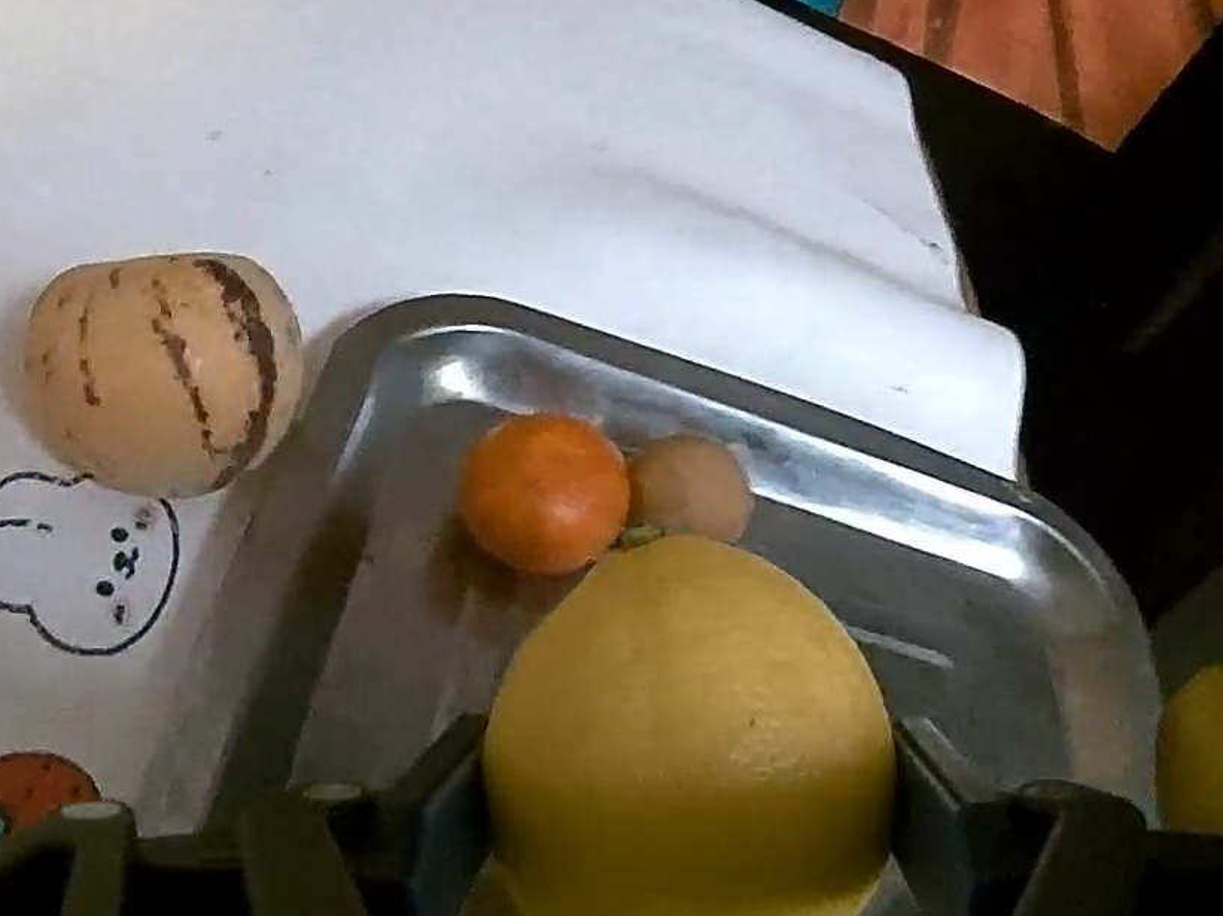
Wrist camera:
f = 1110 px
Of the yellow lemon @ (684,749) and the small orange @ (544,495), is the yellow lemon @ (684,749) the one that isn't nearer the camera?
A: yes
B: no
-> B
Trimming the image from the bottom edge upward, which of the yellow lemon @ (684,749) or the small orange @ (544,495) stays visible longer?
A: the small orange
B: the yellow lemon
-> A
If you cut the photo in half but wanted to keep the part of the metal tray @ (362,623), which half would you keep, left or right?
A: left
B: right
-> A
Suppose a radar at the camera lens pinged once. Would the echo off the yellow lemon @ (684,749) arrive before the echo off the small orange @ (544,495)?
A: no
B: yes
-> B
